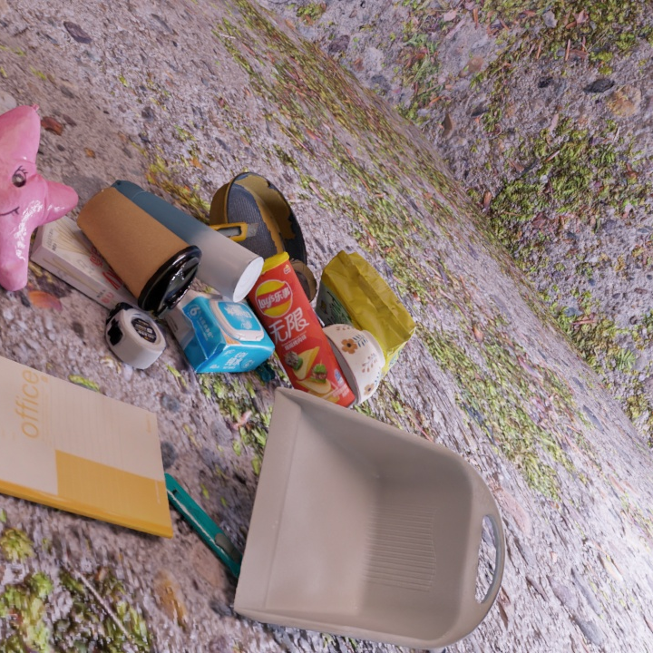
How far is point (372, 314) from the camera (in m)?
1.203
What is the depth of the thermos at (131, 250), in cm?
92.5
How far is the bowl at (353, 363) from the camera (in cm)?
112.2
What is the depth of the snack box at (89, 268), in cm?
94.6
